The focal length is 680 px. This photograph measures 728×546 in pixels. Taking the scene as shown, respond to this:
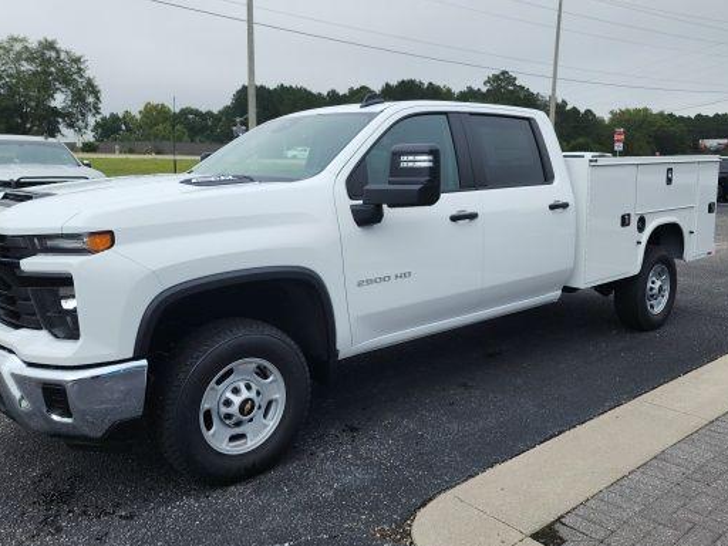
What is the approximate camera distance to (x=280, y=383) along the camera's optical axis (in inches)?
137

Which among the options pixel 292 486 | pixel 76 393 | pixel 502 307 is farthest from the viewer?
pixel 502 307

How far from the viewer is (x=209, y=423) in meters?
3.31

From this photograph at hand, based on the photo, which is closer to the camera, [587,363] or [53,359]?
[53,359]

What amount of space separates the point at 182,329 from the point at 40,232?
860 mm

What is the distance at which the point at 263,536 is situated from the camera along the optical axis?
9.77ft

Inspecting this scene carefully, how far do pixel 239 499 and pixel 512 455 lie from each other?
1.46 metres

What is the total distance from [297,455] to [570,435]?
5.04 feet

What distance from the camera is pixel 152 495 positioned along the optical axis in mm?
3333

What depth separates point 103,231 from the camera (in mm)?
2864

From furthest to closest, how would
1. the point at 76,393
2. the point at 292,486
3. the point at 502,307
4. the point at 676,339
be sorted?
1. the point at 676,339
2. the point at 502,307
3. the point at 292,486
4. the point at 76,393

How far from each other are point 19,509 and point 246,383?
1.18 metres

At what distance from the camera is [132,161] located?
49.8 m

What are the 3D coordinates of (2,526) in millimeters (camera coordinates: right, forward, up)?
(-1609, 3063, -1127)

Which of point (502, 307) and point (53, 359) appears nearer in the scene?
point (53, 359)

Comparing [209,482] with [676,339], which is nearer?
[209,482]

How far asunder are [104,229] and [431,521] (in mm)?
1894

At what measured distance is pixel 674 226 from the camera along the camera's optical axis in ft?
20.3

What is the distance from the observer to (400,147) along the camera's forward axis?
3383 mm

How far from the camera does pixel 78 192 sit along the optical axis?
3.35 metres

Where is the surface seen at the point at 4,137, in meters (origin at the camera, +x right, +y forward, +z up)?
(-5.74, 10.78, 2.17)

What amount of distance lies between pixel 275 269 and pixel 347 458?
3.73ft

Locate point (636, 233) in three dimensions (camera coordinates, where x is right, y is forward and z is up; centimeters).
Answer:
(224, 562, 32)
